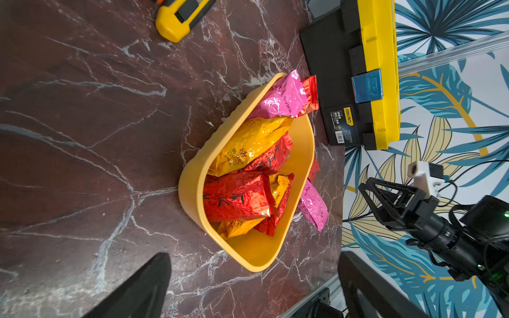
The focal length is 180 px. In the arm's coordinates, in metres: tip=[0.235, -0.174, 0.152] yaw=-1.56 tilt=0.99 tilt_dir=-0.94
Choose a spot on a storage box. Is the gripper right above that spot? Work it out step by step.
Storage box: pixel (190, 192)
Where the gripper would land: (148, 215)
Offset right in the picture ≈ 0.017 m
Offset up in the picture ≈ 0.023 m
Picture right, in the arm's axes = (cos(yaw), sin(yaw)) = (cos(-1.56), sin(-1.56)) = (0.011, -1.000)
Picture up, in the arm's axes = (-sin(yaw), cos(yaw)) = (1.000, 0.011)
Move = offset right × picture right + offset up × picture up = 0.017 × (0.011, -1.000) + 0.023 × (1.000, 0.011) = (0.023, -0.017) m
Target = tip + move = (0.235, -0.174) + (0.023, -0.017) = (0.258, -0.191) m
Distance to move = √(0.023² + (-0.017)²) = 0.029 m
Lined up (within 0.02 m)? 0.029 ≥ 0.02, so no
